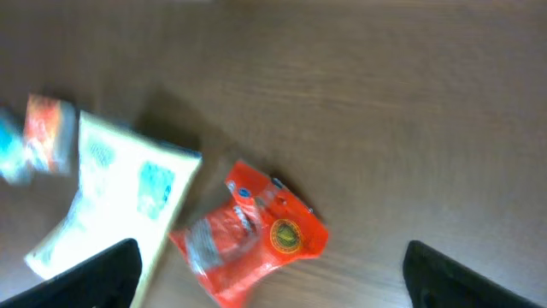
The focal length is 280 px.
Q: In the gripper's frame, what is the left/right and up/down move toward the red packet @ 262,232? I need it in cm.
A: left by 0.8; down by 9.2
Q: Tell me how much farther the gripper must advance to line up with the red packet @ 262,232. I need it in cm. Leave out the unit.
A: 12.0
